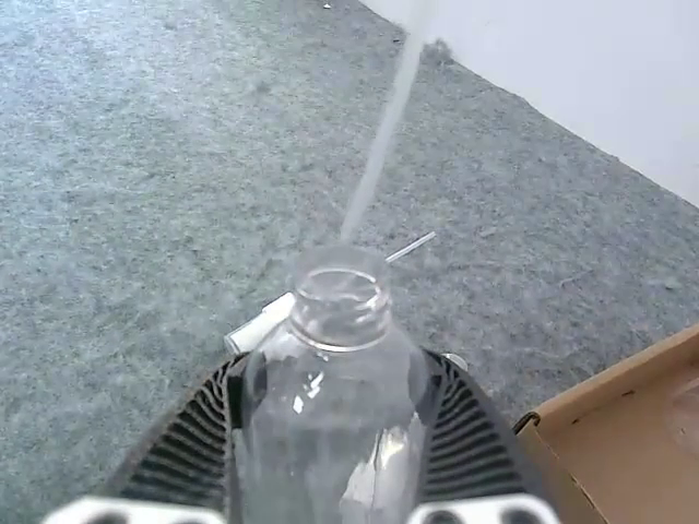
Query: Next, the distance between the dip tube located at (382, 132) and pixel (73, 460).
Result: 27.0 cm
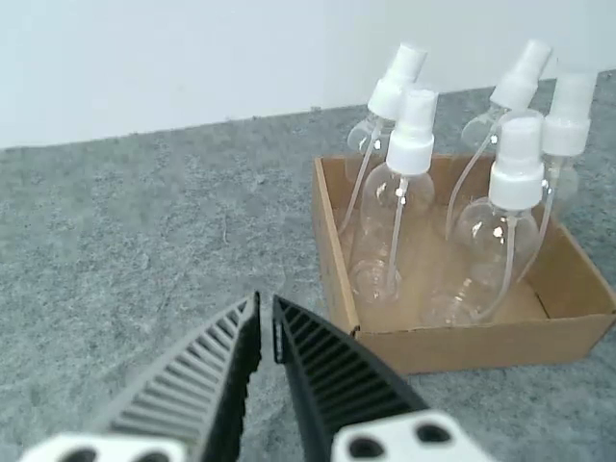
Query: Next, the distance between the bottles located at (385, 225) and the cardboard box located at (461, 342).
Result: 7.7 cm
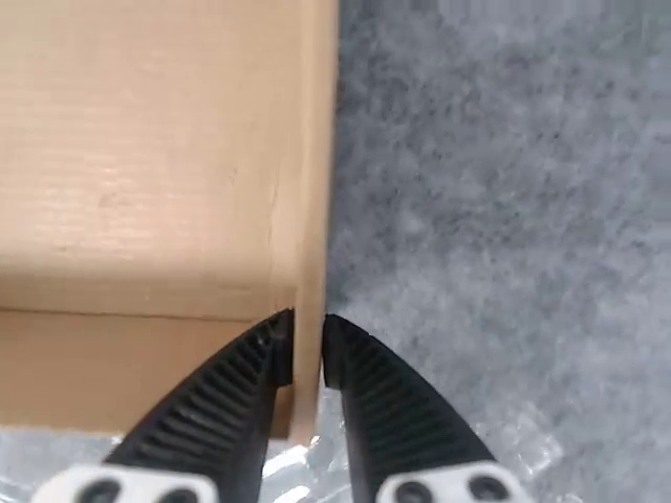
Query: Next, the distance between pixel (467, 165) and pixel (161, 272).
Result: 10.1 cm
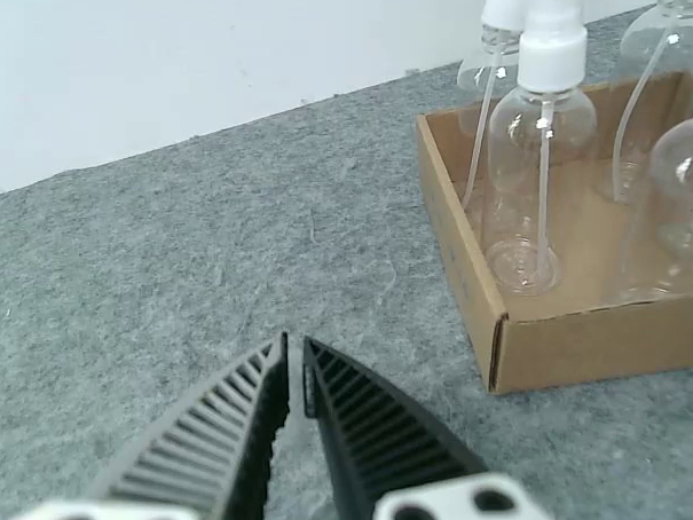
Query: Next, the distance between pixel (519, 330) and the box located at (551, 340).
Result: 1.6 cm
